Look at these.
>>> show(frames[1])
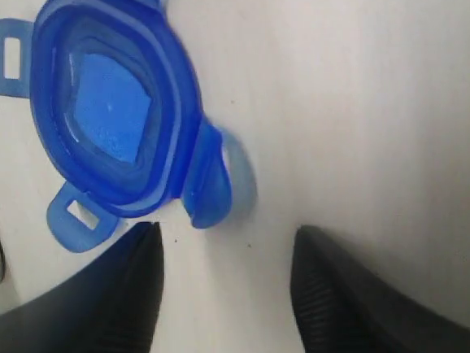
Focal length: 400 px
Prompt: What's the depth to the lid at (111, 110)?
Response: 15.0cm

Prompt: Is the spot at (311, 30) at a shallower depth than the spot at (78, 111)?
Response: yep

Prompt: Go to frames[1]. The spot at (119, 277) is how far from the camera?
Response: 8.3cm

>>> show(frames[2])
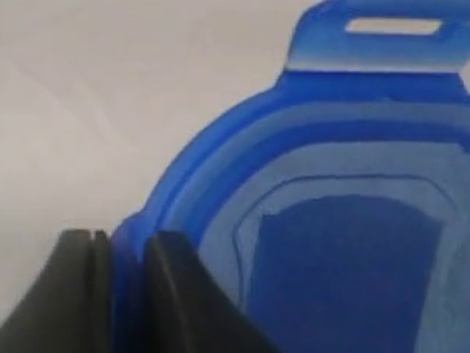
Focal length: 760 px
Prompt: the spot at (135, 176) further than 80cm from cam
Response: nope

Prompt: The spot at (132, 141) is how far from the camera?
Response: 42.8cm

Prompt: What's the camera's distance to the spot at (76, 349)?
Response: 8.0cm

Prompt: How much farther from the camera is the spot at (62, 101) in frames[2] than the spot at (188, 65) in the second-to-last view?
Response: 28.9cm

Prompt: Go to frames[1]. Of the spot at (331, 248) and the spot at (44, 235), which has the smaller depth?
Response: the spot at (331, 248)

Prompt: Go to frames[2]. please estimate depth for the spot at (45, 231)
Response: 43.2cm

